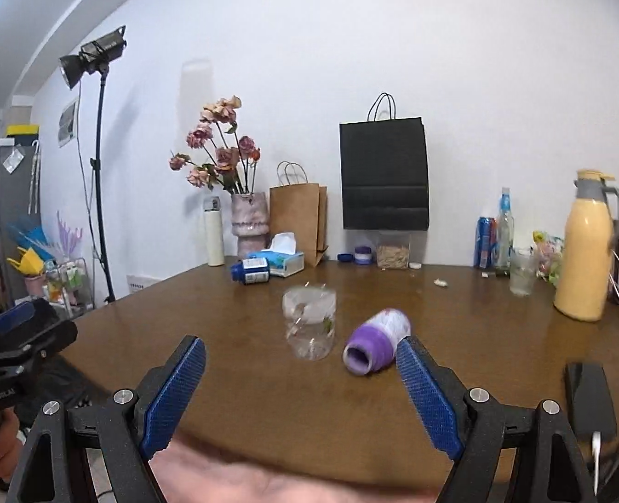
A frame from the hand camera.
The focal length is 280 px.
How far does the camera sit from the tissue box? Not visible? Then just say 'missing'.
about 772 mm
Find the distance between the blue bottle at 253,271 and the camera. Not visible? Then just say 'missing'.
about 707 mm
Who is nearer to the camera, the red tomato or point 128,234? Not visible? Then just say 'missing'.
missing
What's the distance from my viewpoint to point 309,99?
about 897 mm
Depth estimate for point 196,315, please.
about 527 mm
